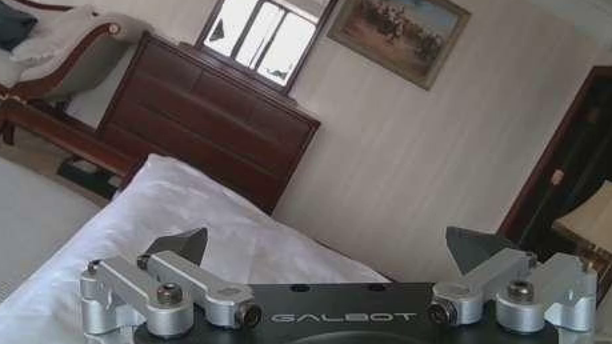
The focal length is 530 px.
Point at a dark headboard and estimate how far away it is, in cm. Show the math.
Location: (186, 107)
Edge pixels: (121, 81), (294, 167)
Size in the image = √((294 − 121)² + (167 − 81)²) = 193 px
Real size ≈ 113.0 cm
Depth = focal length × real size / size in the image = 530 × 113.0 / 193 = 310.3 cm
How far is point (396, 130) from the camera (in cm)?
365.9
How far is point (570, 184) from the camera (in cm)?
360.0
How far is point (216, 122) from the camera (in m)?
3.100
